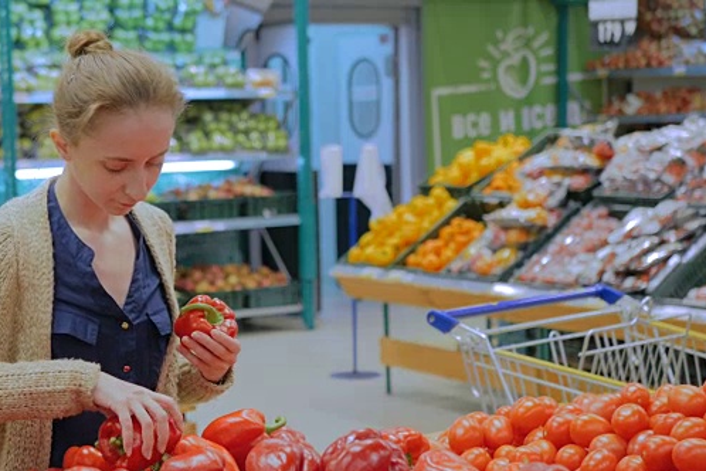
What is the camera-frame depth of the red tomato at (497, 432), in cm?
256.2
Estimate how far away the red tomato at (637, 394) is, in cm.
260.0
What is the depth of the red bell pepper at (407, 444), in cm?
214.8
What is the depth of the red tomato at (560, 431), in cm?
251.8
